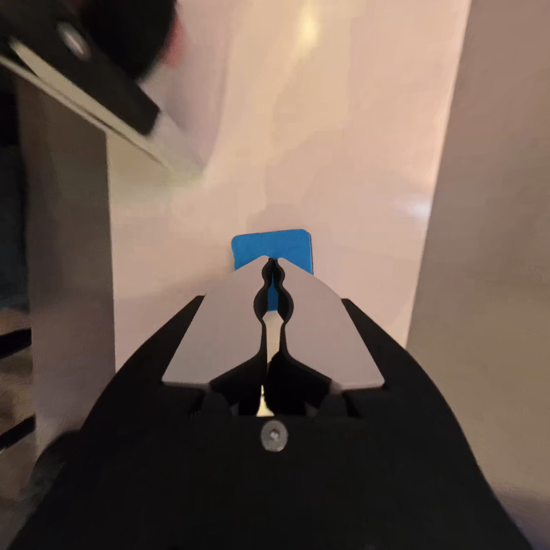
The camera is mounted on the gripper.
| range the blue eraser at (272, 247) to the point at (373, 295) (centimeters) | 7.7 |
| distance camera to the blue eraser at (272, 247) (centimeters) | 14.7 |
| nearer of the point at (379, 392) and the point at (535, 503) | point at (379, 392) |
| 3D dist the point at (184, 99) to the point at (547, 200) (centimeters) | 23.7 |
| the point at (184, 99) depth (from camera) (centimeters) | 15.9 |
| depth at the point at (259, 29) (centimeters) | 14.5 |
